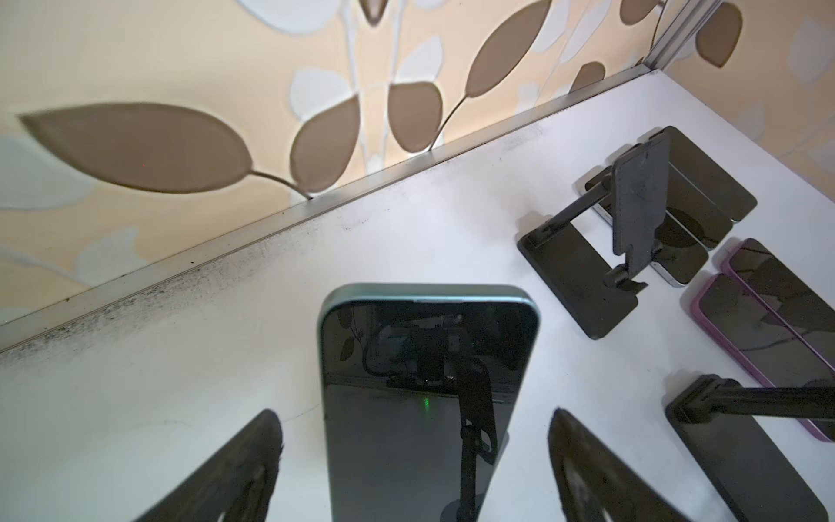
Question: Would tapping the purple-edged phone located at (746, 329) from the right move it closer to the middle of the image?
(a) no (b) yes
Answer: b

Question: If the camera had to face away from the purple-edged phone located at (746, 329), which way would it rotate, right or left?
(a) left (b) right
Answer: a

